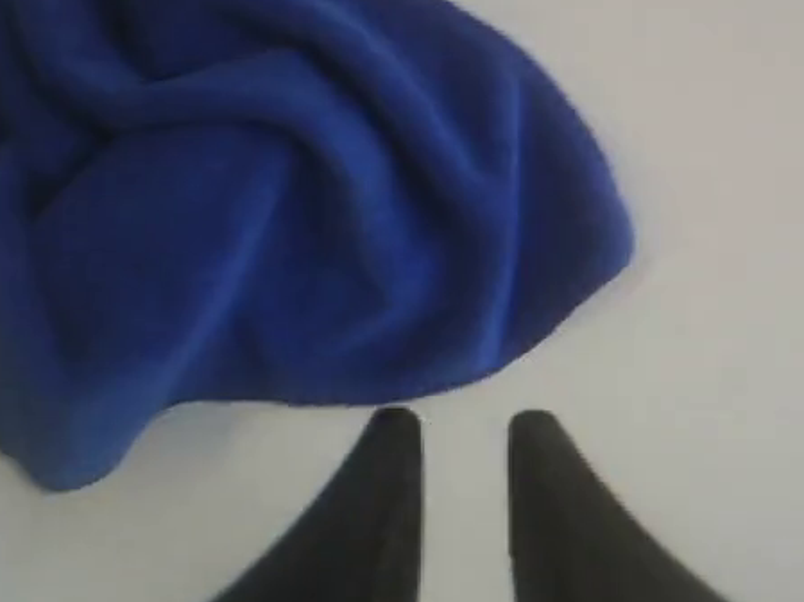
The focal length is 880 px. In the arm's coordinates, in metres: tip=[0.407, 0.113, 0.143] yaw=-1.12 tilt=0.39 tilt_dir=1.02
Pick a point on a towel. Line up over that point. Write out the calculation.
Towel: pixel (283, 194)
Going straight down, the gripper lands at: (553, 355)
Error right in the picture ≈ -0.077 m
Error up in the picture ≈ 0.043 m
Picture right, in the arm's axes = (cos(yaw), sin(yaw)) = (cos(-1.12), sin(-1.12)) = (0.436, -0.900)
Picture up, in the arm's axes = (-sin(yaw), cos(yaw)) = (0.900, 0.436)
Move = error right * picture right + error up * picture up = -0.077 * (0.436, -0.900) + 0.043 * (0.900, 0.436) = (0.005, 0.088) m
New position = tip + move = (0.407, 0.113) + (0.005, 0.088) = (0.412, 0.201) m
Length of the move = sqrt(0.005^2 + 0.088^2) = 0.088 m
Lined up before the move (within 0.02 m)? 0.088 >= 0.02, so no
